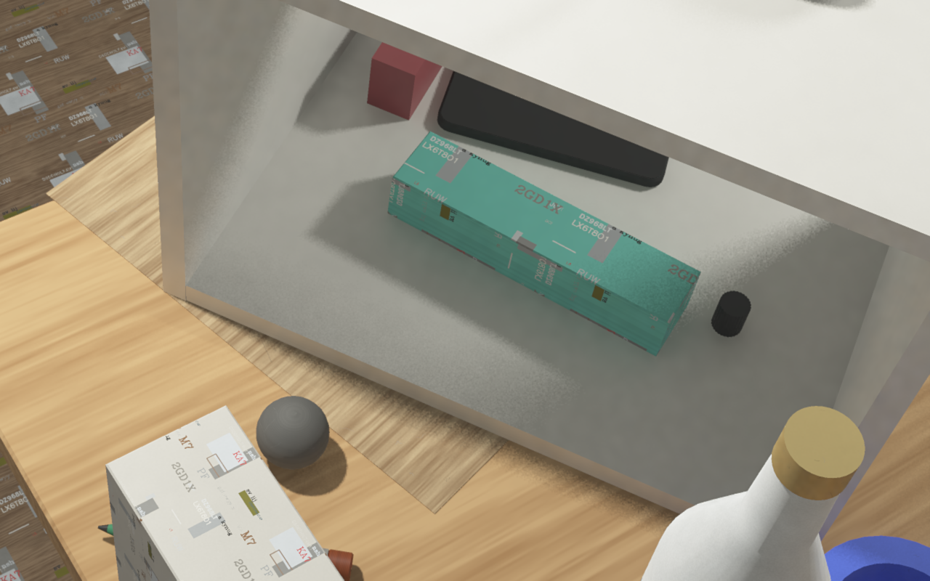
### How far would I have to move to get from the ball located at (292, 432) to the box located at (542, 242) in a straight line?
Around 18.7 cm.

### Judge whether the box located at (542, 242) lies more than 200 cm away from the camera. (yes/no)
no

### Estimate the distance that separates point (850, 198) and the cap located at (731, 314).
approx 27.4 cm

### please estimate depth for point (115, 441)
90.6 cm.

### How long would a straight line from point (238, 65) to point (47, 356) be?
Roughly 20.0 cm in a straight line.

